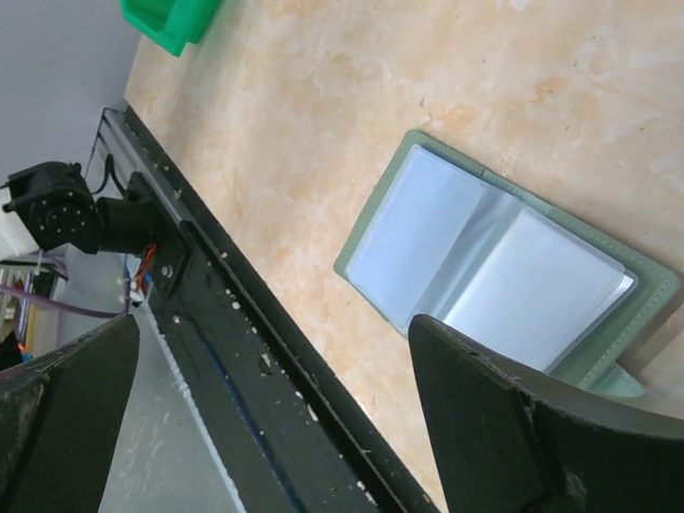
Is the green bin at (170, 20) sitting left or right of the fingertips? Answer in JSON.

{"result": "left"}

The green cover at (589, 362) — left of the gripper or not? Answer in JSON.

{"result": false}

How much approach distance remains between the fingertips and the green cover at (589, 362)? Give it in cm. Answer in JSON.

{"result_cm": 0.7}

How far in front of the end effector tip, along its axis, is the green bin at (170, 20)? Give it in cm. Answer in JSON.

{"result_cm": 41.2}

